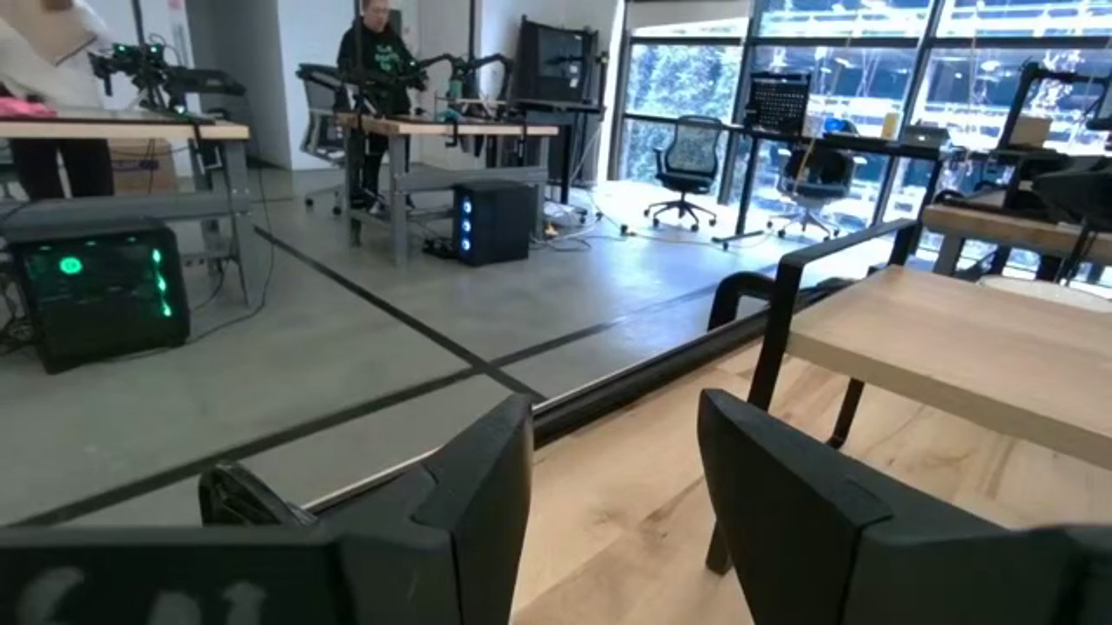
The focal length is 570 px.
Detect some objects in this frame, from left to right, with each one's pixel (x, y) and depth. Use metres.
- wooden workbench: [70, 124], 1.916 m
- black computer tower: [91, 292], 2.024 m
- wooden workbench: [405, 124], 3.028 m
- black computer tower: [494, 221], 3.396 m
- black monitor: [553, 63], 3.644 m
- black desk: [569, 117], 3.820 m
- black office chair: [690, 164], 4.722 m
- black office chair: [815, 177], 3.697 m
- black desk: [939, 157], 3.246 m
- wooden workbench: [1036, 370], 0.242 m

